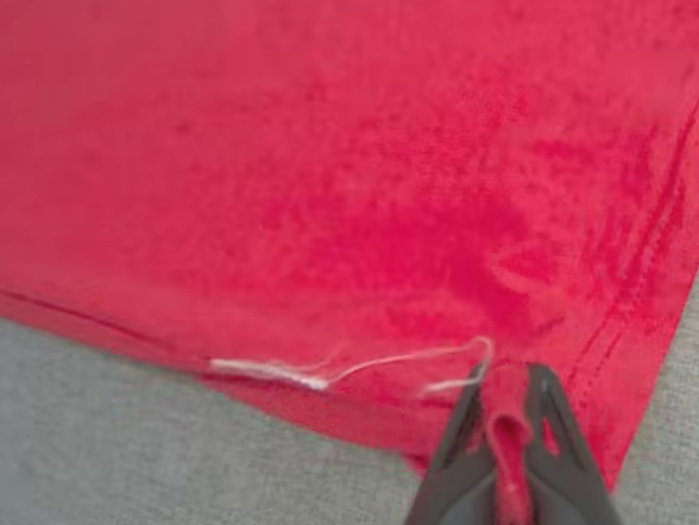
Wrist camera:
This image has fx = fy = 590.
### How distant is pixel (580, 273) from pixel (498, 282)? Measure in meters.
Straight line: 0.022 meters.

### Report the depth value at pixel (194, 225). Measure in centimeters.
Maybe 20.7 centimeters.

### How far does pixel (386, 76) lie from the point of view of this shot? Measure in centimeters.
Pixel (386, 76) sits about 20.0 centimeters away.

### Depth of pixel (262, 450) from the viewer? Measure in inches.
Around 7.0 inches.

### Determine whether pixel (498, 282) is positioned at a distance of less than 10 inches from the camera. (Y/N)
Y

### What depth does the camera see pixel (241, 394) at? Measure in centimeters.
About 18.0 centimeters from the camera.

